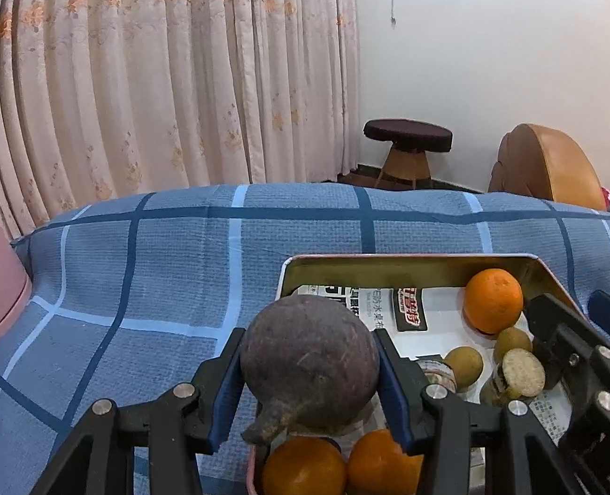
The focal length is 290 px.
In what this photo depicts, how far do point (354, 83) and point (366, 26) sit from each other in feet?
1.83

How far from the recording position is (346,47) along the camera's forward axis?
1.79m

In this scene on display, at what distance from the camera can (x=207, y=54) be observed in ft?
3.17

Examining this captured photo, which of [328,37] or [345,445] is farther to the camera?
[328,37]

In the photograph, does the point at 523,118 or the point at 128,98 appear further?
the point at 523,118

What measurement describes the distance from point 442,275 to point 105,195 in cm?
100.5

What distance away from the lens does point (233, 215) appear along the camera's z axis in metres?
0.23

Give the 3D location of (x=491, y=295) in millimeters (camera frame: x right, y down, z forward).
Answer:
(125, 31, 162)

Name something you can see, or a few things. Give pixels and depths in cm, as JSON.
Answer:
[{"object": "stool", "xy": [408, 144], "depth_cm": 173.4}, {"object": "blue checked cloth", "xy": [164, 276], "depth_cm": 22.5}, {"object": "dark purple mangosteen", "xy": [309, 360], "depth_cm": 7.8}, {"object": "pink metal tray", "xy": [408, 262], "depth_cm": 18.9}]

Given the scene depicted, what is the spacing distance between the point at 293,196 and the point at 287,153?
4.880 feet

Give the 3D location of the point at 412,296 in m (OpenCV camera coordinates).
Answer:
(0.080, 0.036, 0.202)

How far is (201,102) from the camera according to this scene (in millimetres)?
1065

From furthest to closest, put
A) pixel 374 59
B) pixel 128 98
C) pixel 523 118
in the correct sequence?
pixel 374 59 > pixel 523 118 > pixel 128 98

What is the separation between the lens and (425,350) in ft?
0.56

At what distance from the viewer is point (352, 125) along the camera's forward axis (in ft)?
7.21

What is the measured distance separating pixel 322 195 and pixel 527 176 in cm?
128.3

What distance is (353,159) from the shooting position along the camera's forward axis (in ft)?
7.78

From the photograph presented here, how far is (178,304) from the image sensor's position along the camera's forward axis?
210 millimetres
